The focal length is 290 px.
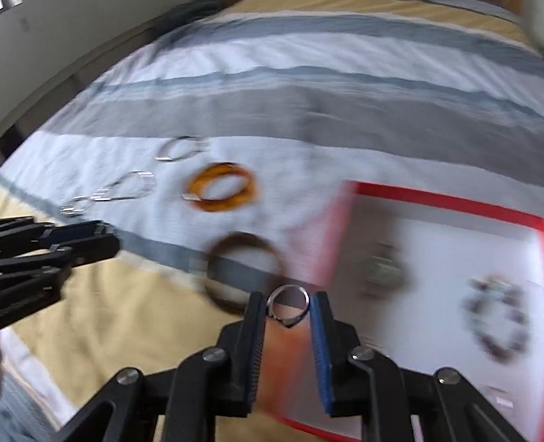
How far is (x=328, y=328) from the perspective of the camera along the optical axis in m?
0.091

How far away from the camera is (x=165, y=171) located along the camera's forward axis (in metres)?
0.366

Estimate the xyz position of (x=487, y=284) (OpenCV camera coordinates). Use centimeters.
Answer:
(18.6, 5.5, 19.1)

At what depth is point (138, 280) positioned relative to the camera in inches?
10.12

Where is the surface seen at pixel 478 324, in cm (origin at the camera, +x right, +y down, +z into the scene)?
(16.6, 8.3, 17.5)

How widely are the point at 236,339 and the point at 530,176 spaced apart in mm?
390

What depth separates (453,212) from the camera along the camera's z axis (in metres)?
0.225

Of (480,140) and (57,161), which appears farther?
(57,161)

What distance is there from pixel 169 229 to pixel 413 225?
0.811 feet

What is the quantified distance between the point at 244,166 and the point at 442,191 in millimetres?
228

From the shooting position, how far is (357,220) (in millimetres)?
262

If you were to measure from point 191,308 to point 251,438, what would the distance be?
0.118 metres

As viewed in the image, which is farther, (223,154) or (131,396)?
(223,154)

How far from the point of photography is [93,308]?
0.800ft

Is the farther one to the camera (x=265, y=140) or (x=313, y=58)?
(x=313, y=58)

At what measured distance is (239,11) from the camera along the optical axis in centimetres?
111.9

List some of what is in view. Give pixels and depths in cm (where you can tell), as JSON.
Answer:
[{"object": "beaded bracelet", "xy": [497, 322]}, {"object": "pointed setting", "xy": [290, 322]}, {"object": "red jewelry box", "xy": [446, 201], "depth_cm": 22.2}]

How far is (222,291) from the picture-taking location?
236 mm
